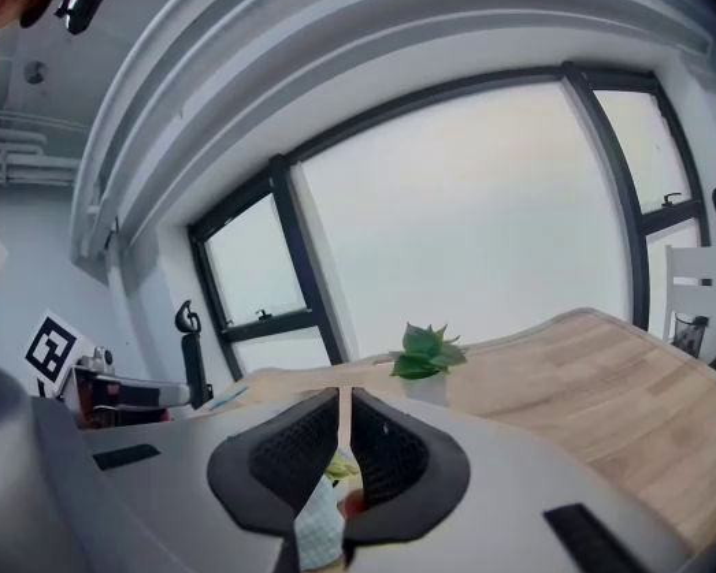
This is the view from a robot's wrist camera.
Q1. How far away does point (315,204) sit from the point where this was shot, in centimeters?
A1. 103.3 centimeters

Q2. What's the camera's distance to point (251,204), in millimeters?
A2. 1087 millimeters

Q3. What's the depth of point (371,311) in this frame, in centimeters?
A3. 104.6 centimeters

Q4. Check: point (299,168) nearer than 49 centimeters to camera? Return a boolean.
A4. false

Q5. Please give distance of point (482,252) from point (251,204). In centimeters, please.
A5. 125.4 centimeters

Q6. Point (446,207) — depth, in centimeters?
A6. 86.2 centimeters

